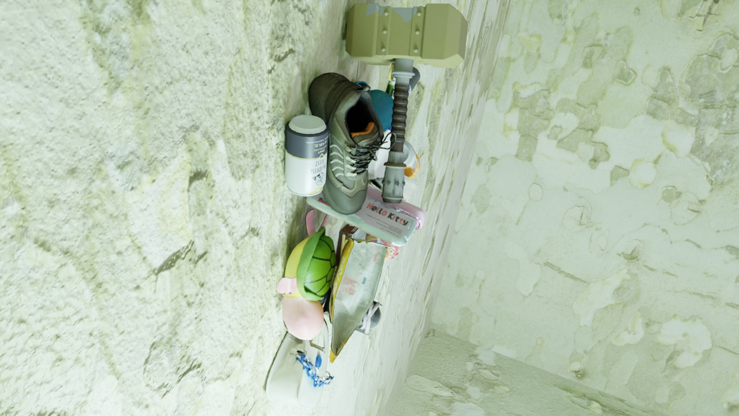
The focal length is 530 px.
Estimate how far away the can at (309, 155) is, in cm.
82.2
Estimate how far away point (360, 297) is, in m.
0.92
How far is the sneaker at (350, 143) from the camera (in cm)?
84.5
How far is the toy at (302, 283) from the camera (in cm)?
96.0
